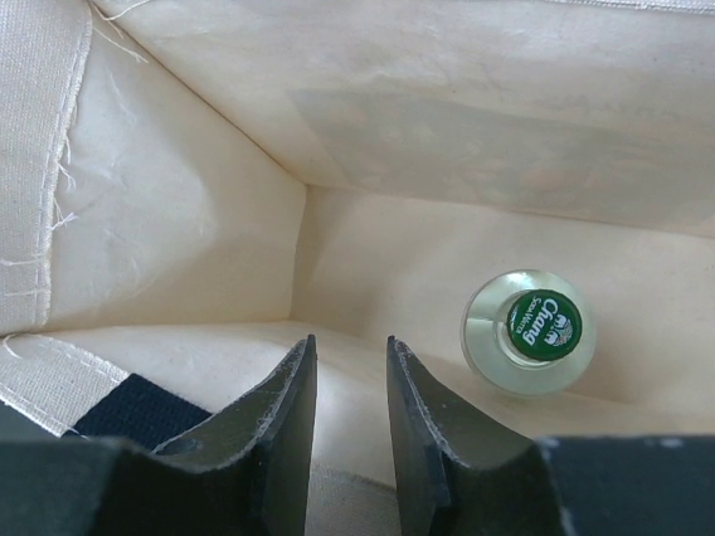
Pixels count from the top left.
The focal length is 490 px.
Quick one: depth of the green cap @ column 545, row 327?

about 18.5 cm

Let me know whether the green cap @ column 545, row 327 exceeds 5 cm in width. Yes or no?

no

